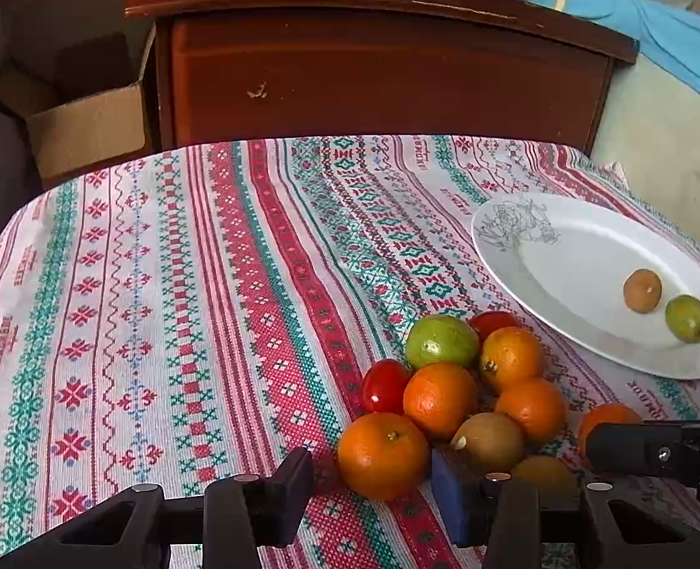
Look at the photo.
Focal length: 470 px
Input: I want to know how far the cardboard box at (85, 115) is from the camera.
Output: It's about 38.9 cm away.
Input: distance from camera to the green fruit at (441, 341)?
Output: Its depth is about 19.3 cm.
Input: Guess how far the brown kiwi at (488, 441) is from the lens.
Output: Roughly 15.2 cm from the viewpoint.
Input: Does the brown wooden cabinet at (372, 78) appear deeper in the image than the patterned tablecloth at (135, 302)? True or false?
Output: true
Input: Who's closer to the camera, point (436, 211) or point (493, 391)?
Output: Point (493, 391), by the look of it.
